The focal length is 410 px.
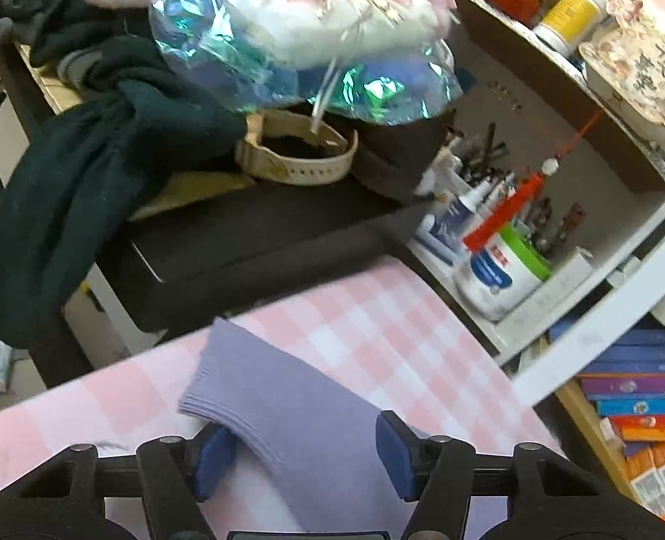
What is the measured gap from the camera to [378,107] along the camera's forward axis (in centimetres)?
26.1

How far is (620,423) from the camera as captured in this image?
41.9 cm

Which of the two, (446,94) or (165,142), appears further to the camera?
(446,94)

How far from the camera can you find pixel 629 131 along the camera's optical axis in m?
0.356

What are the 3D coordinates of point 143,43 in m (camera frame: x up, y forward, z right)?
(0.139, 0.199, -0.108)

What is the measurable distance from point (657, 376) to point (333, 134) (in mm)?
485

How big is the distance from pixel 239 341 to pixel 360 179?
0.195 meters

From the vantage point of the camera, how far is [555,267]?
46.9cm

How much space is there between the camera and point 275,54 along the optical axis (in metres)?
0.232

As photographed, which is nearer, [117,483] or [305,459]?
[117,483]

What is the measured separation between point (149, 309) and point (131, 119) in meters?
0.105

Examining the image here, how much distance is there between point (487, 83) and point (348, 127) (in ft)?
1.565

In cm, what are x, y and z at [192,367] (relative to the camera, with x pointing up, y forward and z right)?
(-4.3, 17.2, -6.2)

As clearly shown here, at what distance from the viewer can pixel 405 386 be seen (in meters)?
0.271

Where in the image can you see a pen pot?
[495, 266]

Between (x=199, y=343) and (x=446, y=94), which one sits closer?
(x=199, y=343)

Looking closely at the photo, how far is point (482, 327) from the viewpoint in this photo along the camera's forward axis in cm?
48.7

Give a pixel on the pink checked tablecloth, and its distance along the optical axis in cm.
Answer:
[34, 437], 10.4 cm

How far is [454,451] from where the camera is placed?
8.9 centimetres

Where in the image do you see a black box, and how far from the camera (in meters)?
(253, 240), 0.244 meters
